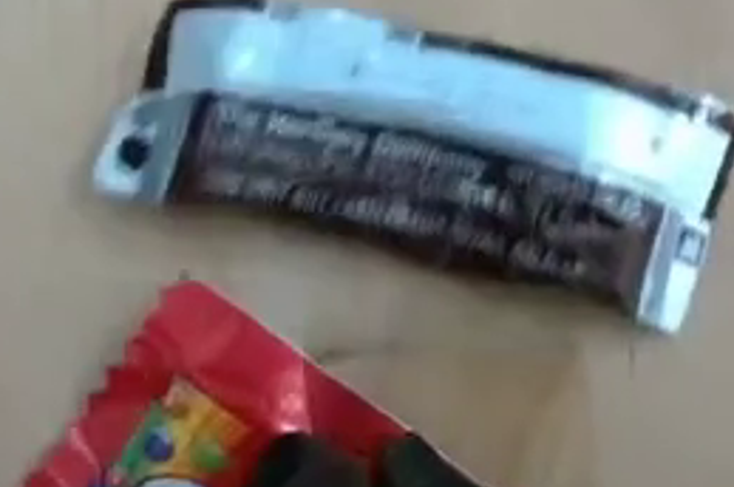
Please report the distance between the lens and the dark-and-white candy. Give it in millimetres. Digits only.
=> 109
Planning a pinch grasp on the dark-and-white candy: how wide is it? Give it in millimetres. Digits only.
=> 26
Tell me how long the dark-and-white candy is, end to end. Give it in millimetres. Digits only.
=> 73
